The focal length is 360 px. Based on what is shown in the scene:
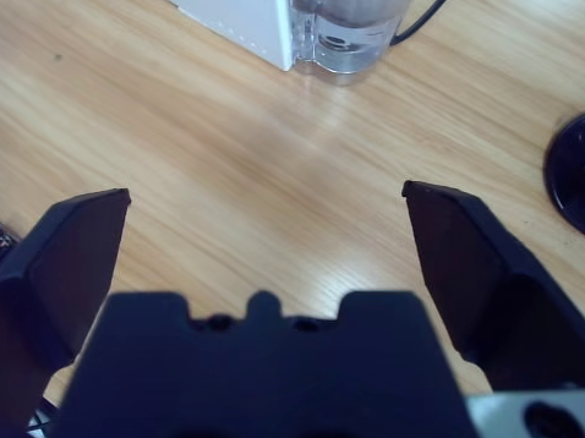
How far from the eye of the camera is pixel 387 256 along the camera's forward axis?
32.3 centimetres

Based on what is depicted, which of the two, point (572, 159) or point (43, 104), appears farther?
point (43, 104)

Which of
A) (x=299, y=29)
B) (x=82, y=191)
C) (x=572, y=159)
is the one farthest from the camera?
(x=82, y=191)

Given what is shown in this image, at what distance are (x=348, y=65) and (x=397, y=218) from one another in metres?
0.135

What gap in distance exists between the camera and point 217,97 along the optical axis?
33.4 centimetres

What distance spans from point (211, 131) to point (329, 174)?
0.384 ft

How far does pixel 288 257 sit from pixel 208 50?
20.8 cm

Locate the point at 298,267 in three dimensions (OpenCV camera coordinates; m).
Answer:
(0.005, 0.043, 0.326)

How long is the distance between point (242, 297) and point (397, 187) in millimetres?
168

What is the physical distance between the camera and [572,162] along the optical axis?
311 millimetres

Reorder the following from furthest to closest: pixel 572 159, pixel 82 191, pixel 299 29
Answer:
pixel 82 191, pixel 572 159, pixel 299 29

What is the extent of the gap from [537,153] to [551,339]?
12.18 inches

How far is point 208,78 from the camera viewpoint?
335 millimetres

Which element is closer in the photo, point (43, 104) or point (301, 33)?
point (301, 33)

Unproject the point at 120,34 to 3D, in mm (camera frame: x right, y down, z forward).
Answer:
(-168, -180, 339)

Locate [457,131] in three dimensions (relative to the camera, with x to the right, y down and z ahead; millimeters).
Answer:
(143, -76, 325)

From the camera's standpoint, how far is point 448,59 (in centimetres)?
32.7

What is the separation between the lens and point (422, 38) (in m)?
0.328

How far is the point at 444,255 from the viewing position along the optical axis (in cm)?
10.0

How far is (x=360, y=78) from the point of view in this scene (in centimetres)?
32.1

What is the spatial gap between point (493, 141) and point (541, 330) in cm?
29.5

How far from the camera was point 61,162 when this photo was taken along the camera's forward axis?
1.105 feet
